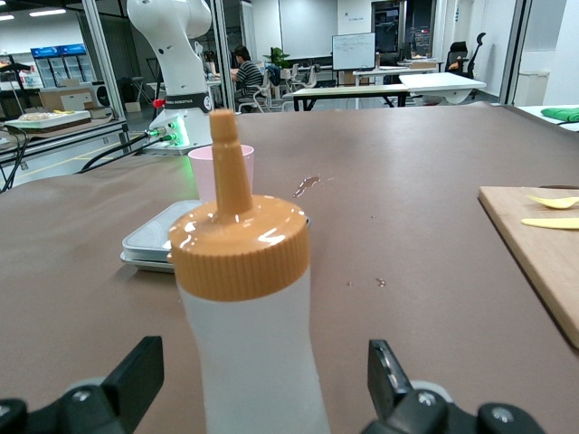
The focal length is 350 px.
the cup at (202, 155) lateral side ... Left.
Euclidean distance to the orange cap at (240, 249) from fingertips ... 3.0 inches.
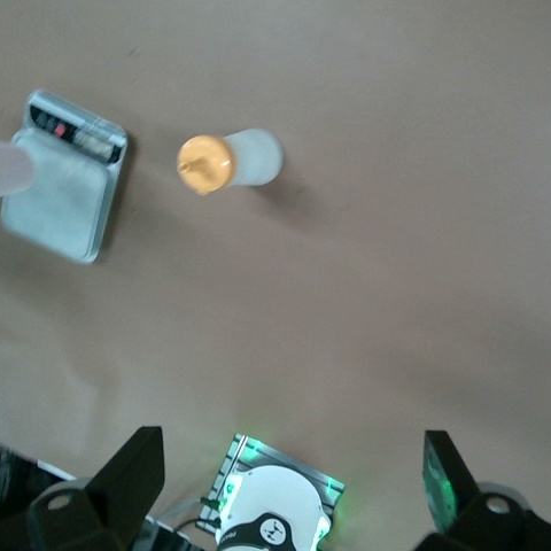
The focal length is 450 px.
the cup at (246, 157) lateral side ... Left.
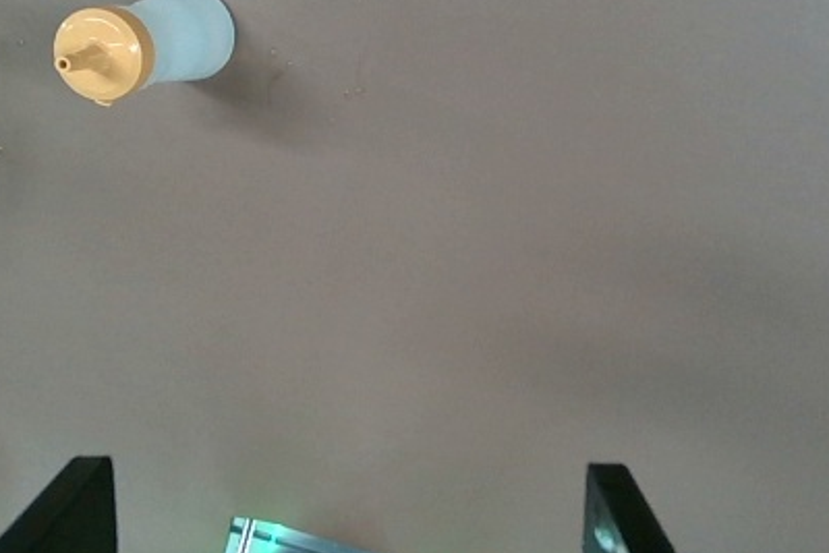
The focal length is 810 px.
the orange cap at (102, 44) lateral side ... Left.
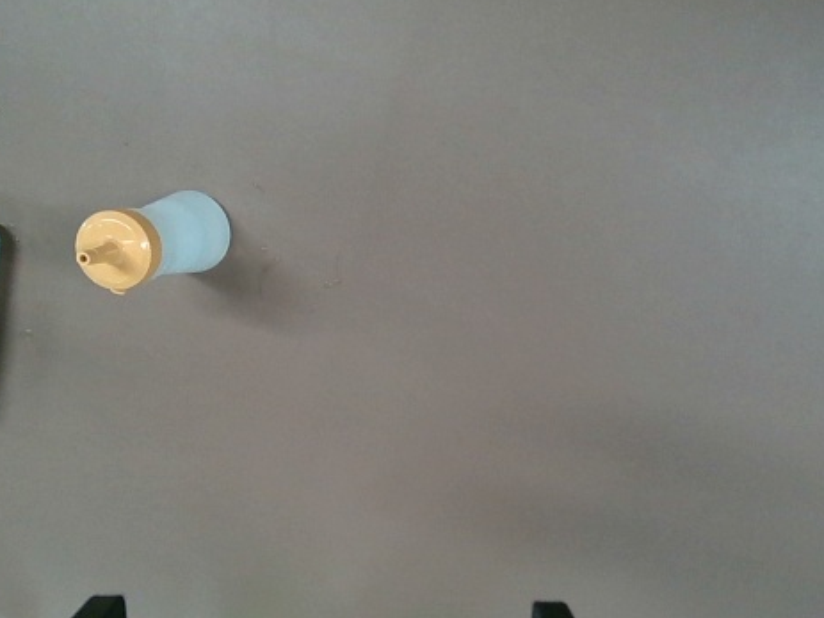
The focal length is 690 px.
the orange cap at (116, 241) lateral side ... Left.
